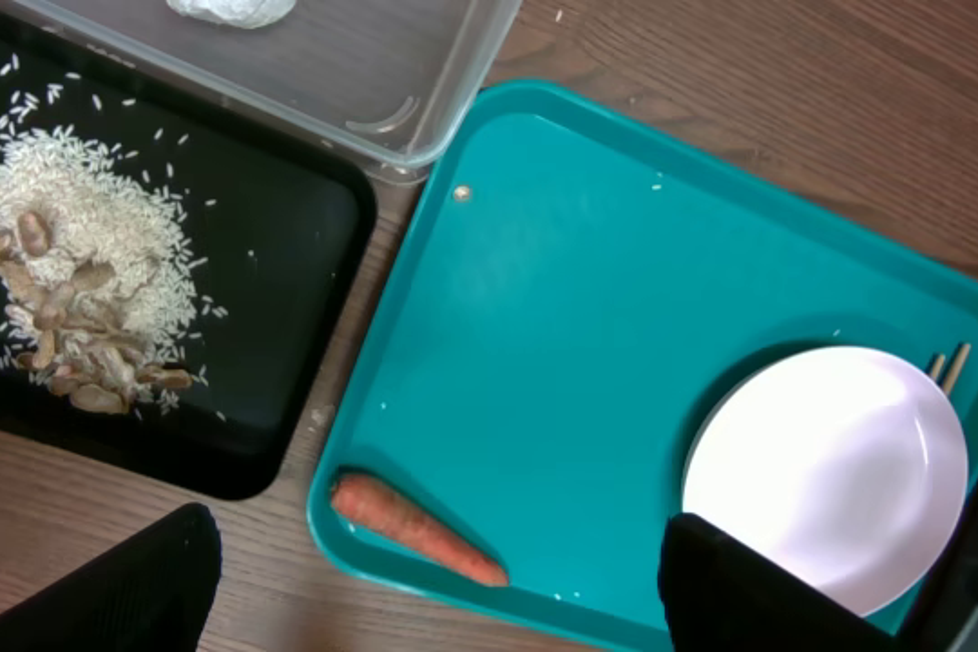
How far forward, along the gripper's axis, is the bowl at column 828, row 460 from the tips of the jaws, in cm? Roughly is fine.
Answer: 23 centimeters
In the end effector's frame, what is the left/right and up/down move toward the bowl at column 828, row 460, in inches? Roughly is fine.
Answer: right by 10 inches, then down by 7 inches
